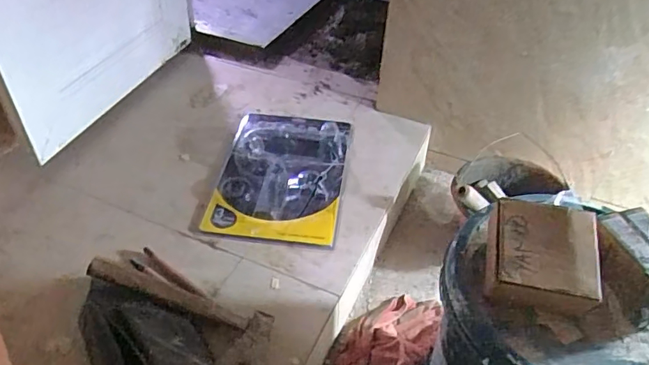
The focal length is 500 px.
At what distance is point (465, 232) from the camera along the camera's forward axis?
65.6 cm

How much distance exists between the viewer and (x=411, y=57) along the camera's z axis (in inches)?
50.55

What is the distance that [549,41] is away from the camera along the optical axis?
1094mm

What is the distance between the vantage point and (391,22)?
130.1 cm

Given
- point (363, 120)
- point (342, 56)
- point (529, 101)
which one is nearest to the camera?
point (529, 101)

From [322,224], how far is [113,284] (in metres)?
0.385

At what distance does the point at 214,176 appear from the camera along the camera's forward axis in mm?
1093

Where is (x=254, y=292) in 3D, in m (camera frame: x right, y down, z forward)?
(-0.123, 0.193, 0.884)

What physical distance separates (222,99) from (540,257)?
3.187 feet

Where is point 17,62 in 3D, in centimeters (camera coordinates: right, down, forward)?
(-60.2, -23.6, 98.8)

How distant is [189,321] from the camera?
0.787 metres

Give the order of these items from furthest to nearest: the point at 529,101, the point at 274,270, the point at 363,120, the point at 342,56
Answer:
the point at 342,56 → the point at 363,120 → the point at 529,101 → the point at 274,270

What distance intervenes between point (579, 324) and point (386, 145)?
2.348ft

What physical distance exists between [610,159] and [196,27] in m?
1.171

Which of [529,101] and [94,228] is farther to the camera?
[529,101]

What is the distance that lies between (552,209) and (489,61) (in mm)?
673

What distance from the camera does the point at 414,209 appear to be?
1.236 metres

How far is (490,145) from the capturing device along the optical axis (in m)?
1.150

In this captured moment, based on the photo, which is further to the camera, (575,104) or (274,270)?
(575,104)

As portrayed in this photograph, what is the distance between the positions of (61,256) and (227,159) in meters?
0.387

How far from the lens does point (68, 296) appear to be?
34.04 inches

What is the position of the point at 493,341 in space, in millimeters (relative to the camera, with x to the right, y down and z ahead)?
(183, 173, 548)
